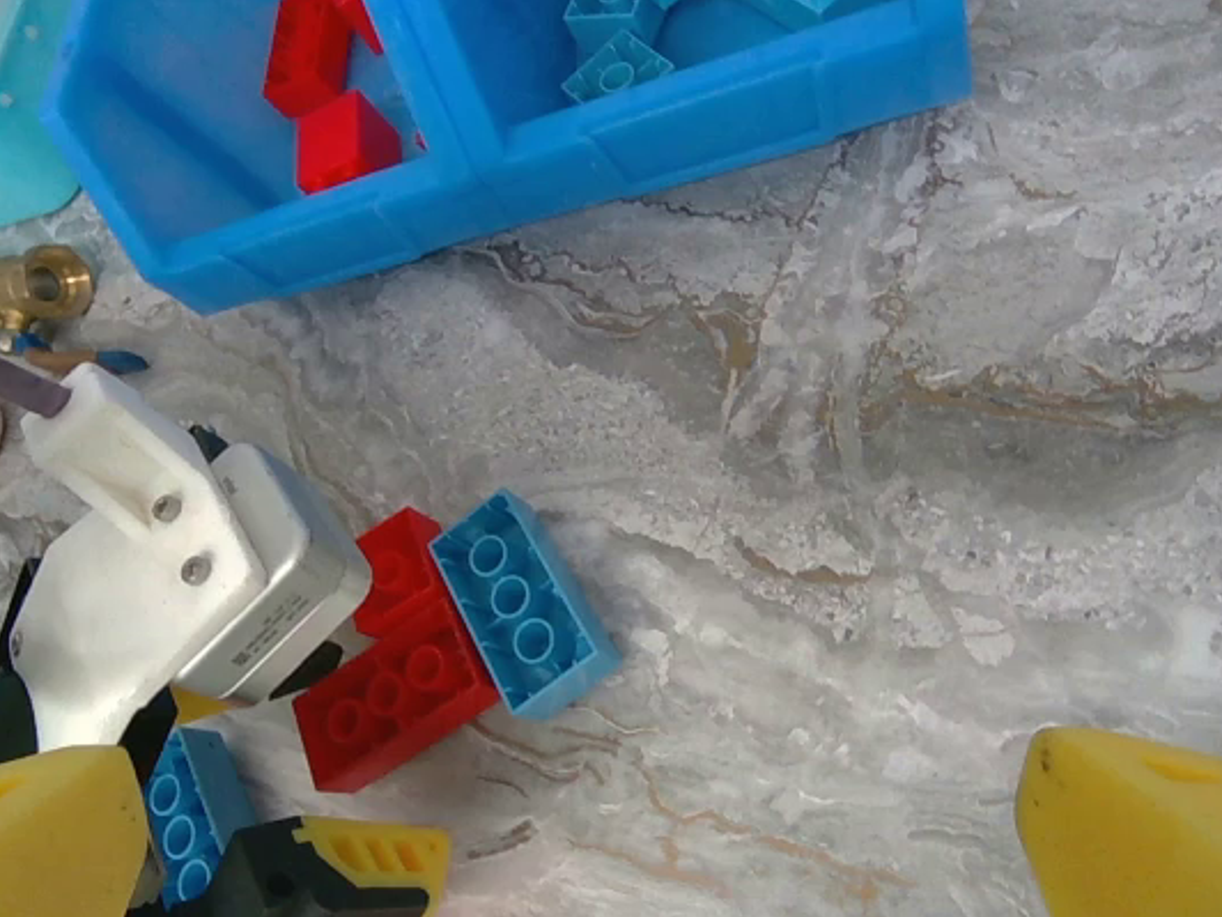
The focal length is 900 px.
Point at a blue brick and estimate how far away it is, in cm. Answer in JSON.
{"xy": [545, 644], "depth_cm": 26.9}
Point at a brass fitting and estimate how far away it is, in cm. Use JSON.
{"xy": [44, 283], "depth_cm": 44.9}
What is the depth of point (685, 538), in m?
0.277
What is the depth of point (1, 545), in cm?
42.1
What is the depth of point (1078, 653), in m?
0.221
